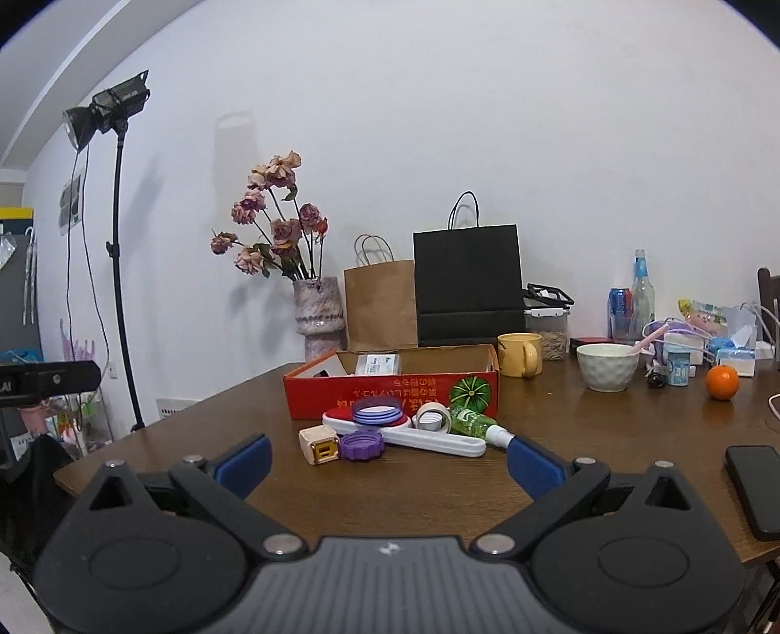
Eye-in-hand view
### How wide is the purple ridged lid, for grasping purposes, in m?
0.052

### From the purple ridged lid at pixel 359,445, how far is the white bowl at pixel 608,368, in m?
0.420

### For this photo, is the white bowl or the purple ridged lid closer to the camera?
purple ridged lid

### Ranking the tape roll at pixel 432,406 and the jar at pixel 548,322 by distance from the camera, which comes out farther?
jar

